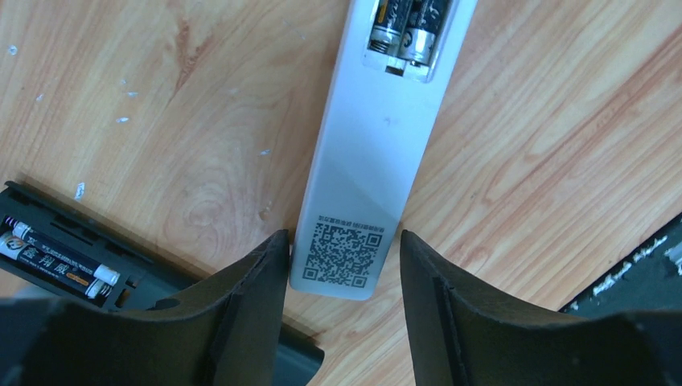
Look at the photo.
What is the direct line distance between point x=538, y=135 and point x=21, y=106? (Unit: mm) 198 mm
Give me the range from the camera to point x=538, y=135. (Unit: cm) 13.8 cm
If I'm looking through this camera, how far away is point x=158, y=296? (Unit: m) 0.145 m
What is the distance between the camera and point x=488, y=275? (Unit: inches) 6.4 in
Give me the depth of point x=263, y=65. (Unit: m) 0.125 m
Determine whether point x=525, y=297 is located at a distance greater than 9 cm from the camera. yes
